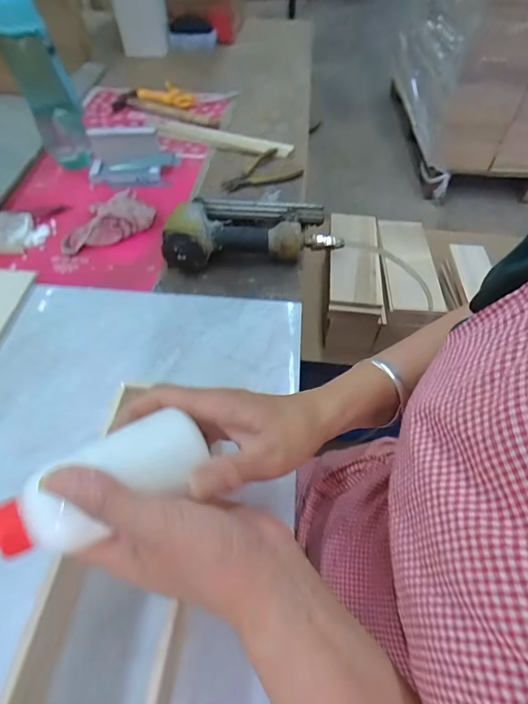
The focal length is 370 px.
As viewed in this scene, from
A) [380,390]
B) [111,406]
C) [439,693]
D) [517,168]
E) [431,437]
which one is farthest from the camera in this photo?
[517,168]

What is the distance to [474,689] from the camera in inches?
4.94

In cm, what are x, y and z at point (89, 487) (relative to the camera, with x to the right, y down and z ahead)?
(-8.6, 6.8, 17.9)

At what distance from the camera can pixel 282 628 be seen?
0.167 m

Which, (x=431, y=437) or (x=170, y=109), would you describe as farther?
(x=170, y=109)

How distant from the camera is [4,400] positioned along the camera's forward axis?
407 millimetres

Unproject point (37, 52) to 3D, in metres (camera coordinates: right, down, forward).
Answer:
(-0.337, -0.440, 0.597)

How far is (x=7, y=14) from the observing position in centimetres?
57.3

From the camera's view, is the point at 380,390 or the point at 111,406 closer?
the point at 380,390

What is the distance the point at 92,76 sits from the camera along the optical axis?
3.515 ft

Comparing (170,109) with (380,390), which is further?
(170,109)

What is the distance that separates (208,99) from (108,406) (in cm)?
80.7

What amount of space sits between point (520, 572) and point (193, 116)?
969mm

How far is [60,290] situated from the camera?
50.9cm

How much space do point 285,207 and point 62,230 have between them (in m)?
0.373

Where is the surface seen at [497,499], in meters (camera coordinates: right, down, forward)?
(0.099, 0.063, 0.150)

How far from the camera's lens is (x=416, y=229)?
0.852 m

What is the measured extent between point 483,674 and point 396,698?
6.9 centimetres

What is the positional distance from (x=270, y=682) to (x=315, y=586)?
0.047m

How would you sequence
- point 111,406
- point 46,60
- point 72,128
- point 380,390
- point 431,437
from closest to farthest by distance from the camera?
point 431,437 < point 380,390 < point 111,406 < point 46,60 < point 72,128

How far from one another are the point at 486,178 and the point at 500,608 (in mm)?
2167

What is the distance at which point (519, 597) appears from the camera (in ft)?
0.406

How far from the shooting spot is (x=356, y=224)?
86.1 centimetres
